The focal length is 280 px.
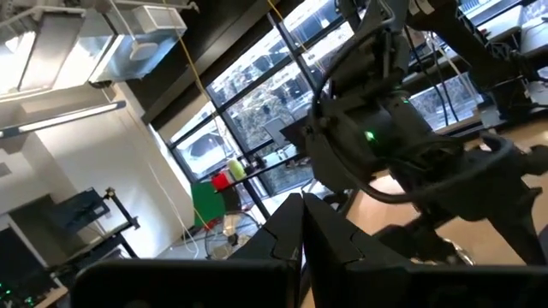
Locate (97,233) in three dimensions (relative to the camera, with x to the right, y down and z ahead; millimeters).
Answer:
(-1974, 843, 3018)

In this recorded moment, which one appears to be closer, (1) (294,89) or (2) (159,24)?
(2) (159,24)

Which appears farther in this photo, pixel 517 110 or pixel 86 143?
pixel 86 143

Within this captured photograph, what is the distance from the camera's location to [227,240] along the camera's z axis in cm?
268.5

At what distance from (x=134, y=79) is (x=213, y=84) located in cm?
139.6

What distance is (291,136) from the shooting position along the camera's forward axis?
2.471 meters

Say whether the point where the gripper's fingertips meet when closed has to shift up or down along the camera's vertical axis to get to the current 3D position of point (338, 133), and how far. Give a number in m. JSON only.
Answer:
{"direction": "up", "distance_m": 0.039}

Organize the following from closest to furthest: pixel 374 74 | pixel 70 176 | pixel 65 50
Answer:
pixel 374 74 → pixel 65 50 → pixel 70 176

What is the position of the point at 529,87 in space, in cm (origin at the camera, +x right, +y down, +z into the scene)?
(53.3, -14.5, 57.7)

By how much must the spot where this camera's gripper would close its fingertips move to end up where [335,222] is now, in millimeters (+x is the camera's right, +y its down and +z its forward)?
(6, -1, -32)

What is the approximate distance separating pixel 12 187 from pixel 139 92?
81.74 inches

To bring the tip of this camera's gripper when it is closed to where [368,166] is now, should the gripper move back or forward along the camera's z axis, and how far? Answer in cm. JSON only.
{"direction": "forward", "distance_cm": 12.2}

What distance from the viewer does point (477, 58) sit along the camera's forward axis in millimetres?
551

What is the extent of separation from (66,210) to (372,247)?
3446 mm

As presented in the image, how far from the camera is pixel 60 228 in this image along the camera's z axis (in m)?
2.693

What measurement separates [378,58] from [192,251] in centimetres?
419.7

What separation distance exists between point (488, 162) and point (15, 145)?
5.015 meters

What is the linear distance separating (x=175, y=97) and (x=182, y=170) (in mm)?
1258

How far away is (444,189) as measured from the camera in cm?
21.3

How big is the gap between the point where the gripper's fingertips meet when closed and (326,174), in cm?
15.9

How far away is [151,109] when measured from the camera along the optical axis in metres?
4.439

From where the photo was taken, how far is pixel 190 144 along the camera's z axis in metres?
4.530

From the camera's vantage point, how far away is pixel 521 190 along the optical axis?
8.12 inches

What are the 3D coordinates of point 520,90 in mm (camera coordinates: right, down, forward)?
(510, -139, 573)

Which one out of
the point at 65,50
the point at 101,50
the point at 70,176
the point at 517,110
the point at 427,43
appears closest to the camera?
the point at 517,110

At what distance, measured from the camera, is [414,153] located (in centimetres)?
23.5
